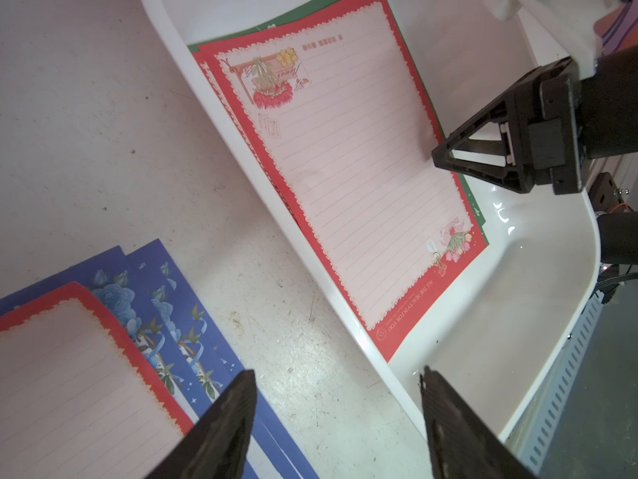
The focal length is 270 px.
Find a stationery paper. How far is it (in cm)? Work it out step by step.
Position in the image: (318, 85)
Opposite edges: (286, 24), (448, 285)
Apparent span = √((448 - 286)² + (285 - 24)²) = 307 px
Real span ≈ 25.2 cm
Depth = focal length × real span / apparent span = 270 × 25.2 / 307 = 22.2 cm
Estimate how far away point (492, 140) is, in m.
0.227
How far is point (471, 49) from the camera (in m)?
0.240
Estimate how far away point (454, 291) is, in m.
0.265
